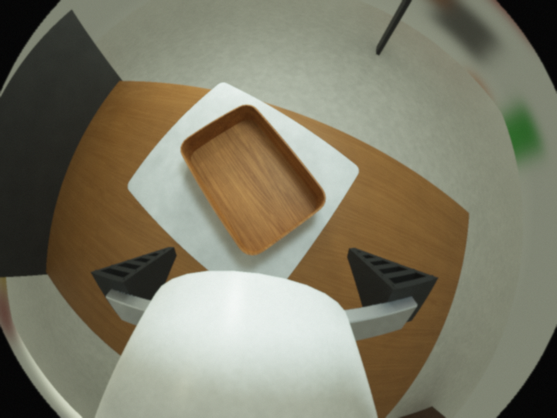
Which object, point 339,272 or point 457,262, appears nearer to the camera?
point 339,272

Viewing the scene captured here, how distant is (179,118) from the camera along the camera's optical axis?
0.403m

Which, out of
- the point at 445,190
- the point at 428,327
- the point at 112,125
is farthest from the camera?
the point at 445,190

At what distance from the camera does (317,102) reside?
112.6 centimetres

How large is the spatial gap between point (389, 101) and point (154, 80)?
6.610 ft

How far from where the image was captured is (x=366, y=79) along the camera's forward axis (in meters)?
1.218

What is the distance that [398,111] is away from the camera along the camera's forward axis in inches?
46.76

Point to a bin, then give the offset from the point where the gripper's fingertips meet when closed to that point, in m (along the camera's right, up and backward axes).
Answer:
(251, 178), offset (-0.045, 0.090, -0.284)

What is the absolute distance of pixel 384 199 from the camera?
1.327 feet

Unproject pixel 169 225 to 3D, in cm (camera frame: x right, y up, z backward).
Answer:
(-24.0, -3.6, -36.2)

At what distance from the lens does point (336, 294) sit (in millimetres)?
363

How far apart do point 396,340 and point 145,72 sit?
239.6cm

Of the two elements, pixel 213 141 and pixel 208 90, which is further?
pixel 208 90

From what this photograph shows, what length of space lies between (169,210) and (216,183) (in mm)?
124

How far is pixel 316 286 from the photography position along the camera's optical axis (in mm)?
363

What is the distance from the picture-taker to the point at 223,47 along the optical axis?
3.895 feet

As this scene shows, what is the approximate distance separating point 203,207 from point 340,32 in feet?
7.768

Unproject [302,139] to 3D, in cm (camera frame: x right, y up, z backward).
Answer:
(5.6, 16.1, -41.2)
